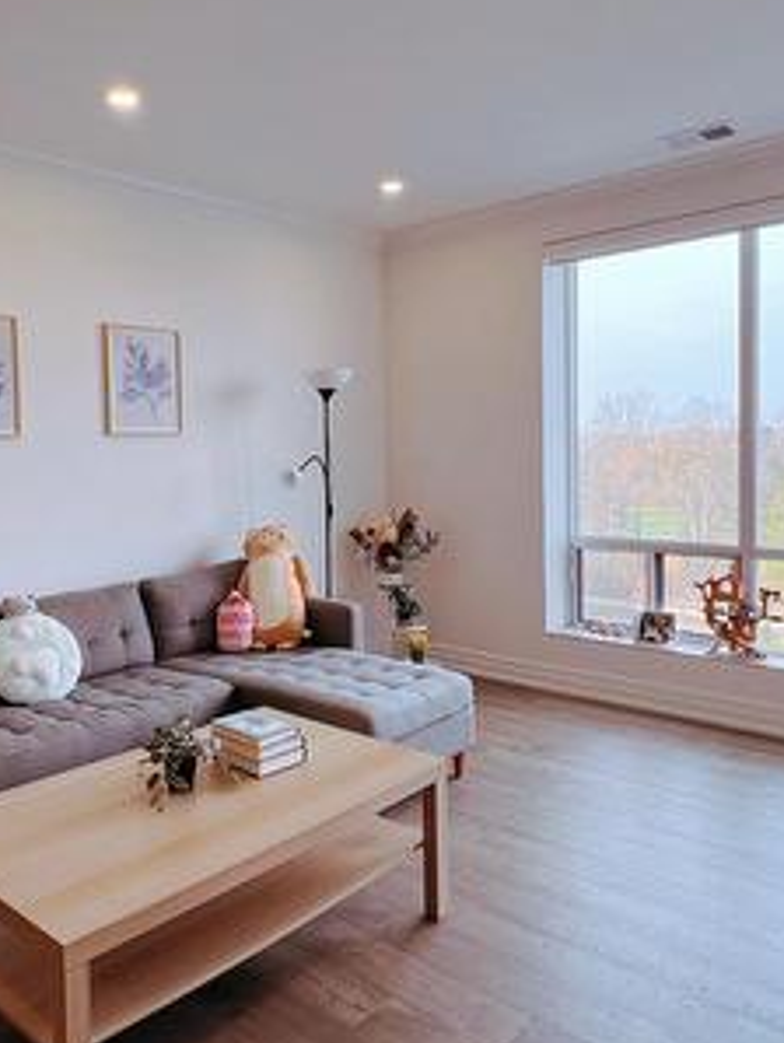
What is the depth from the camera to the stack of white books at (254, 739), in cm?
241.0
